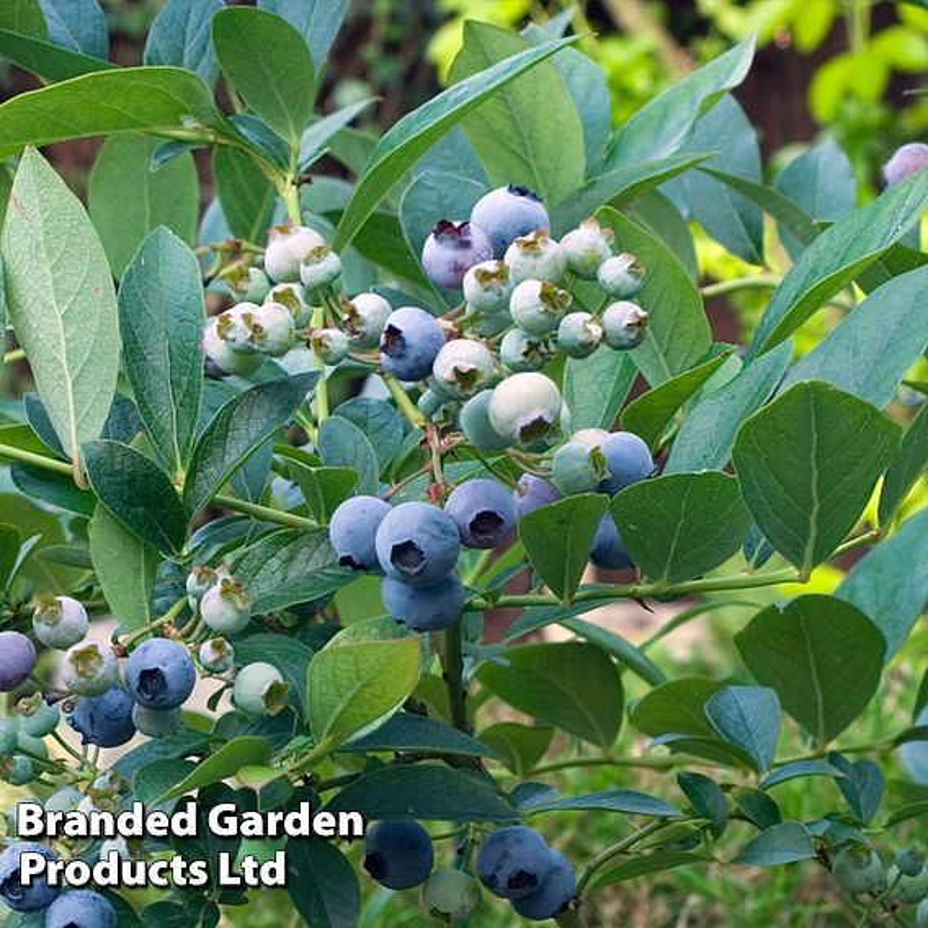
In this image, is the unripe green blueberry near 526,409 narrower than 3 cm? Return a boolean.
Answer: True
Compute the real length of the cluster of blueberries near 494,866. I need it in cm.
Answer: 4.3 cm, roughly.
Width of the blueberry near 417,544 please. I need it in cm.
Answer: Roughly 1.5 cm.
